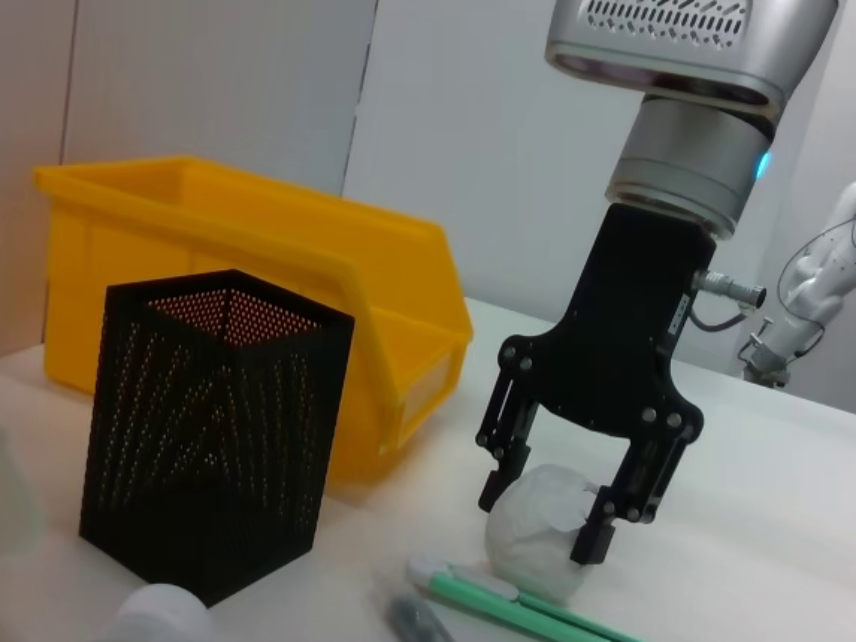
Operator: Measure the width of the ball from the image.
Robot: 4.0 centimetres
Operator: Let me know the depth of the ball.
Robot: 38.3 centimetres
